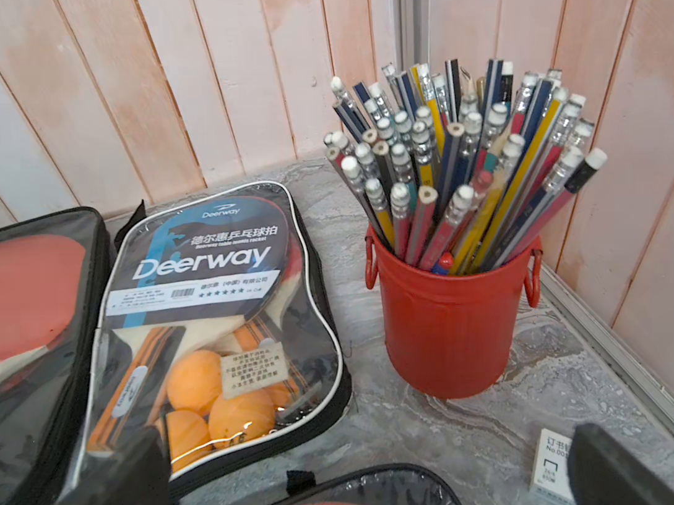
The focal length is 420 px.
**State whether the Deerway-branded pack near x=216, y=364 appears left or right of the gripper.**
left

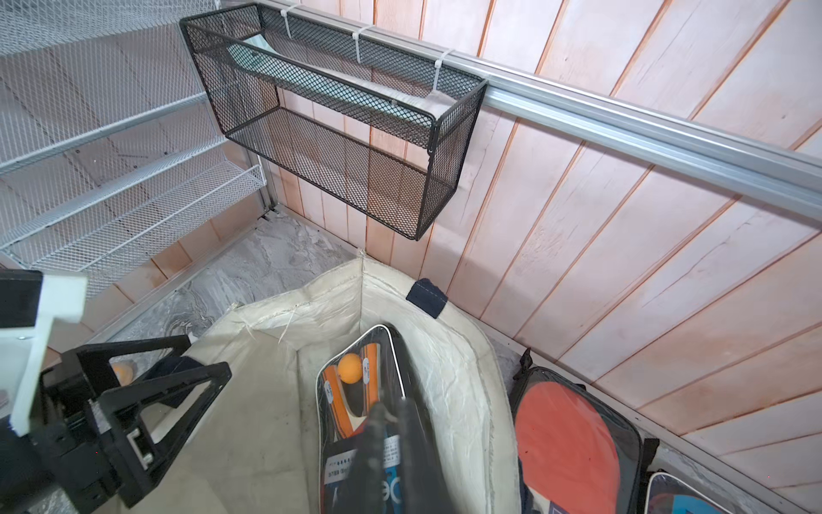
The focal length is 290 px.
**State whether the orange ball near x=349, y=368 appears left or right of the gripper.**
left

